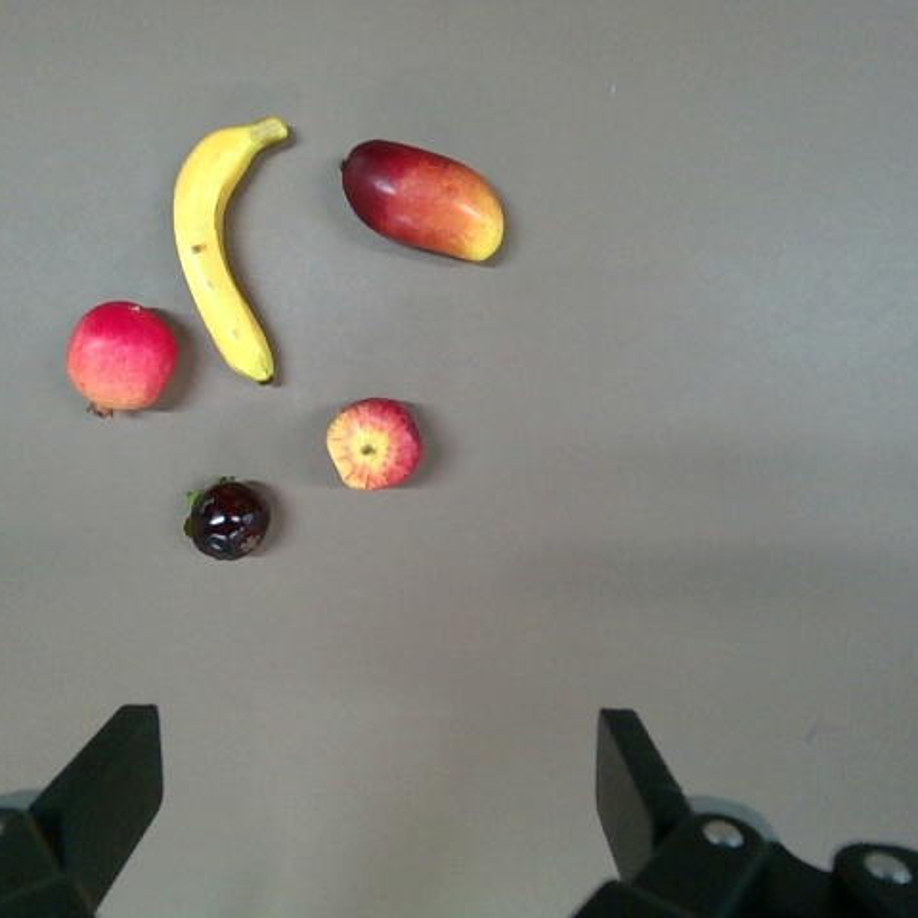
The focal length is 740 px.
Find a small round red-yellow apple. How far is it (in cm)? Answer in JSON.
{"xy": [373, 440], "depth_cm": 51.9}
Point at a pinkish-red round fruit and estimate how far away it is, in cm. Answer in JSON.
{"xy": [123, 349], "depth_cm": 52.2}
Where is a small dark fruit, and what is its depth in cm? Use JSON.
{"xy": [230, 515], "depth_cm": 55.1}
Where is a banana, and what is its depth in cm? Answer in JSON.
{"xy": [213, 171], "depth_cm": 52.9}
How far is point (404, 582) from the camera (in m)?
0.599
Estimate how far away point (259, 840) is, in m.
0.640
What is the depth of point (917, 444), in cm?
56.5
